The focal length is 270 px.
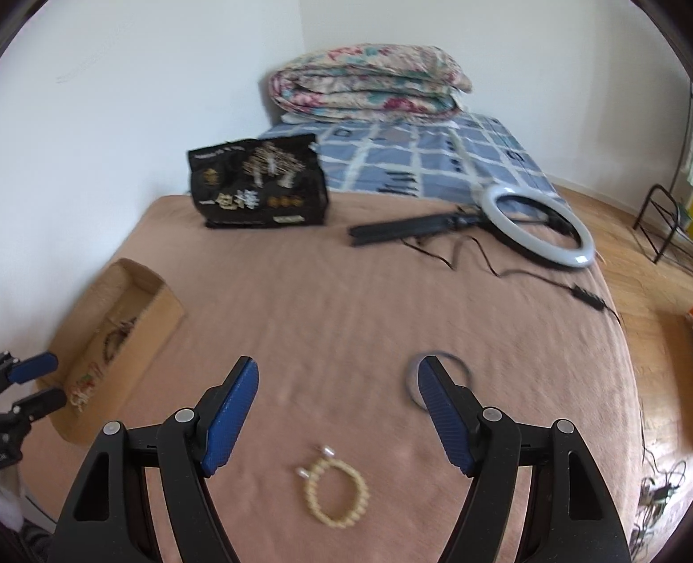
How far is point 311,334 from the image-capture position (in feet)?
0.975

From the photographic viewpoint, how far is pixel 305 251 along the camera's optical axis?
39.3 cm

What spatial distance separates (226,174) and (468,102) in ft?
4.280

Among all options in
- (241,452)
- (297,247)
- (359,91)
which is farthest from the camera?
(359,91)

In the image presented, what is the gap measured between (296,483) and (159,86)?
83.3cm

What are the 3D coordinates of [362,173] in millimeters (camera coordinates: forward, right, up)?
(588, 38, 246)

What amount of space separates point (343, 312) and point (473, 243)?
0.231 m

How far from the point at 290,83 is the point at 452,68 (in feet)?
1.911

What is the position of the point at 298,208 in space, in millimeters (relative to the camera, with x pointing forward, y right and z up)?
(407, -73, 113)

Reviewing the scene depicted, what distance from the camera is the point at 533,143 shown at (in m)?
1.102

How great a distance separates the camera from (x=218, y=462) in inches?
2.34

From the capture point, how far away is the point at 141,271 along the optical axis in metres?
0.316

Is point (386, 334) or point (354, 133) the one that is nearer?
point (386, 334)

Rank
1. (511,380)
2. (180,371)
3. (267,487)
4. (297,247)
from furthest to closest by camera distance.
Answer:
1. (297,247)
2. (180,371)
3. (511,380)
4. (267,487)

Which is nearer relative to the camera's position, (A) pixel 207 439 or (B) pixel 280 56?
(A) pixel 207 439

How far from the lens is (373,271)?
1.175 feet

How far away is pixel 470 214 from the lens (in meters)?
0.404

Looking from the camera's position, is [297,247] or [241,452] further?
[297,247]

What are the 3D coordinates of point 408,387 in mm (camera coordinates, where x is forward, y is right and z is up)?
(248, 61, -103)

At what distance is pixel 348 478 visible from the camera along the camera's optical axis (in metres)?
0.192

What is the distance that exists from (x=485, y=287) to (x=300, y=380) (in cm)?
25.5

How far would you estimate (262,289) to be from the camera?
1.144 feet

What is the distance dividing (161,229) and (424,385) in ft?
1.916
